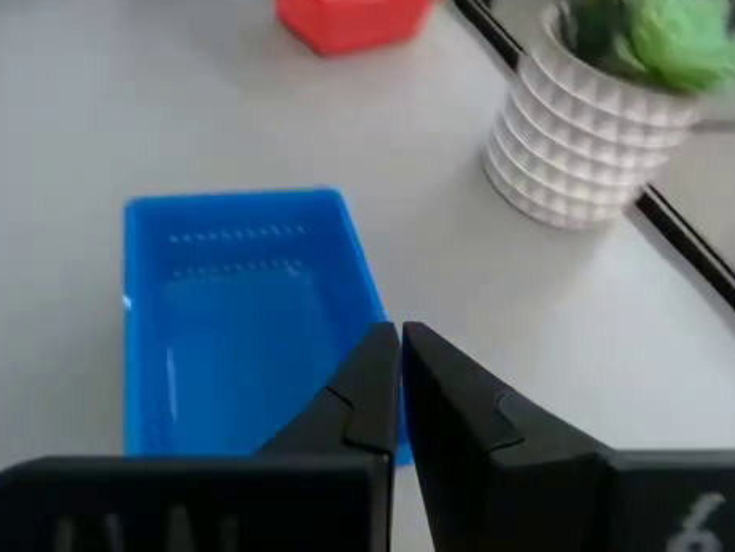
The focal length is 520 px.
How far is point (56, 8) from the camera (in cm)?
47.0
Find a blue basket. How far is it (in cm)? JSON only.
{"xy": [253, 304], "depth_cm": 29.9}
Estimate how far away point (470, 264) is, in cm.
36.5
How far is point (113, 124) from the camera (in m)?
0.388
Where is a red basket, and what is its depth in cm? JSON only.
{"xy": [344, 13], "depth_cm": 46.5}
